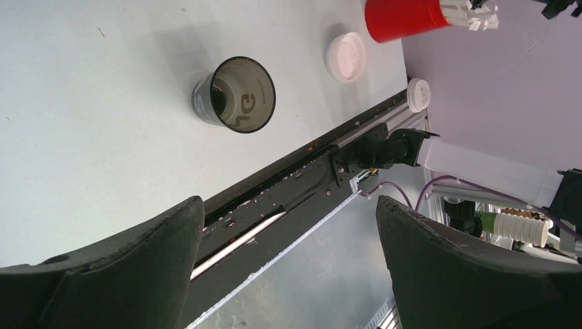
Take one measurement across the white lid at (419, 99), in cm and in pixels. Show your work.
Real size ~ 8.4 cm
Edges: (419, 79), (419, 112)
Apparent size = 112 - 79 = 33 px
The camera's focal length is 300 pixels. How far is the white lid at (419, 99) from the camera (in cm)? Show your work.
Depth = focal length * real size / apparent size = 300 * 8.4 / 33 = 76.4 cm
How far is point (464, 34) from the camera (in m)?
0.683
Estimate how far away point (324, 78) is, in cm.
56.0
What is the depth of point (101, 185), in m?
0.340
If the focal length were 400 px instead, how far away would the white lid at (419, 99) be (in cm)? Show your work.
Depth = focal length * real size / apparent size = 400 * 8.4 / 33 = 101.8 cm
